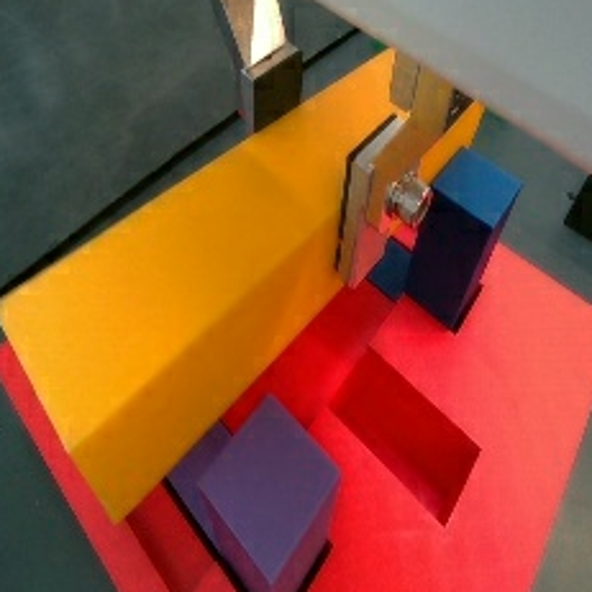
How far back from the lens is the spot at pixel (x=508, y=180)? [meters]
0.178 m.
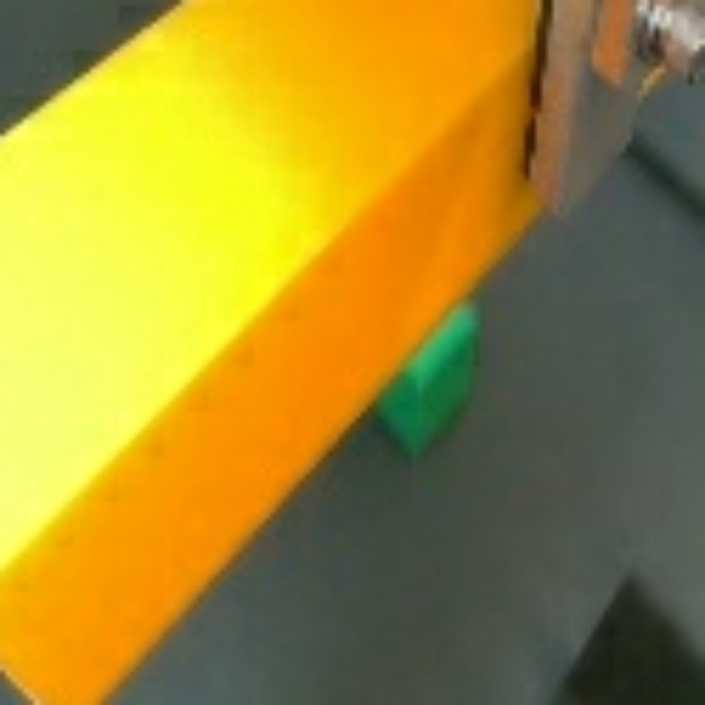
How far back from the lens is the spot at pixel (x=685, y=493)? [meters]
0.348 m.
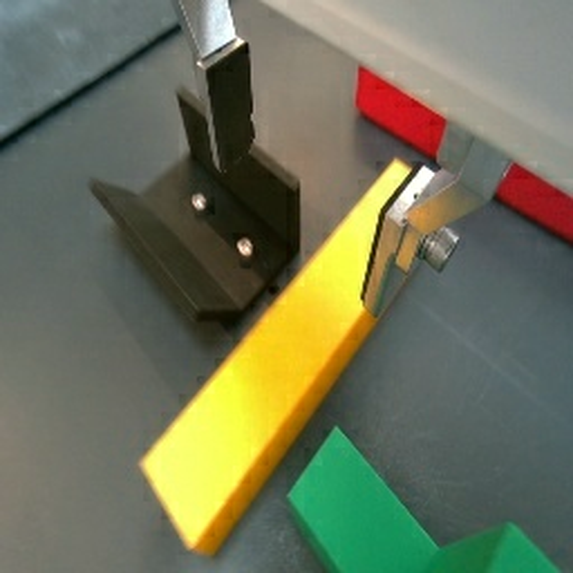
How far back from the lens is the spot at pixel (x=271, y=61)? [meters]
0.358 m.
